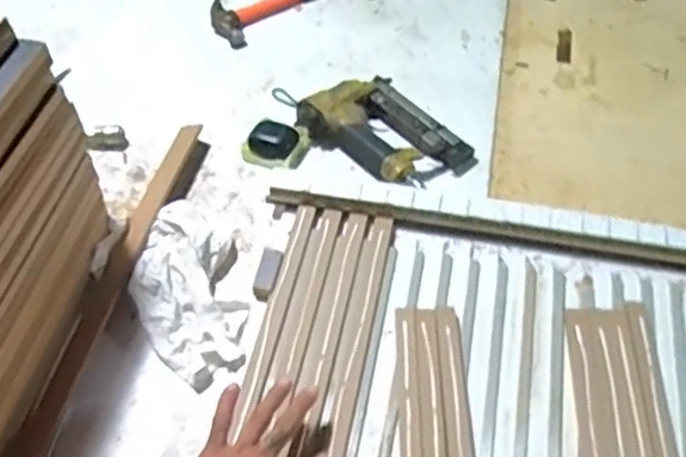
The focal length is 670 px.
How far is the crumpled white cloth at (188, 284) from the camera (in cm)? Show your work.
Endpoints: (166, 204), (207, 388)
Actual size: about 20.4 cm
Apparent size = sqrt((207 - 166)^2 + (388 - 204)^2) = 189 px
Depth = focal length * actual size / apparent size = 670 * 20.4 / 189 = 72.3 cm
